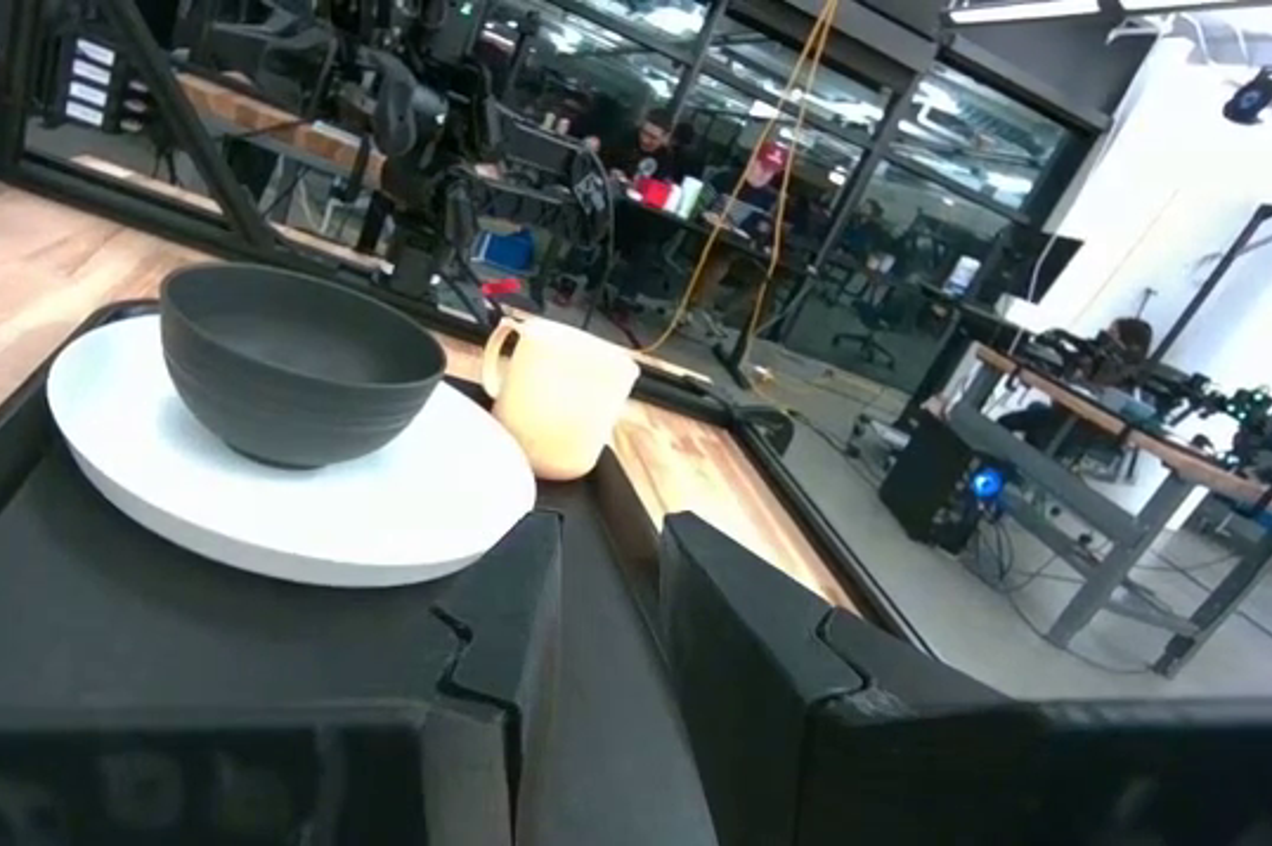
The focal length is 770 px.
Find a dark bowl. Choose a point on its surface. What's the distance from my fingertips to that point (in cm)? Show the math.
Where the fingertips would meet: pixel (626, 551), depth ≈ 10.9 cm
Dark bowl: pixel (291, 332), depth ≈ 45.4 cm
Forward = object depth − fingertip depth = 45.4 − 10.9 = 34.5 cm
Right of the fingertips ≈ -16.4 cm
Down from the fingertips ≈ -7.1 cm
Total distance = √(forward² + right² + down²) = √(34.5² + (-16.4)² + (-7.1)²) = 38.9 cm
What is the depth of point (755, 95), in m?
4.116
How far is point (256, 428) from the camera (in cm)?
36.4
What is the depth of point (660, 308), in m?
3.984
